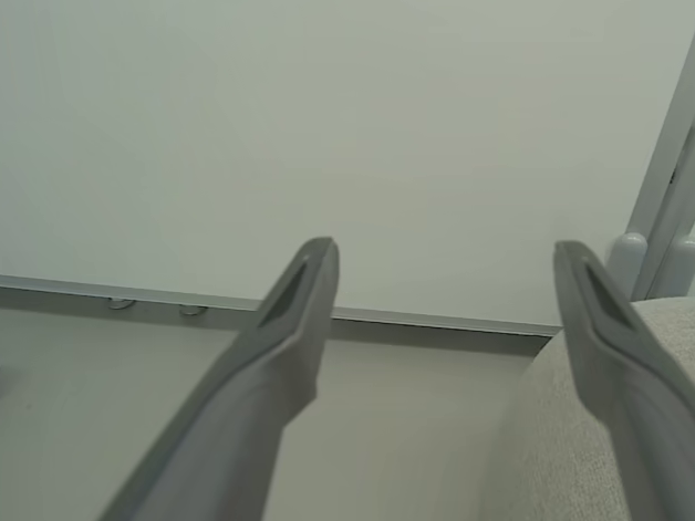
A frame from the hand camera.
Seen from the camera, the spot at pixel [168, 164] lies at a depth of 0.639 m.
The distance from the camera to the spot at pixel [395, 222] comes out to 0.644 m.
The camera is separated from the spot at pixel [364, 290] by 0.714 m.
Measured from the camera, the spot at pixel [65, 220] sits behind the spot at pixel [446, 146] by 0.128 m.
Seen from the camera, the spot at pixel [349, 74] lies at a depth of 0.546 m.
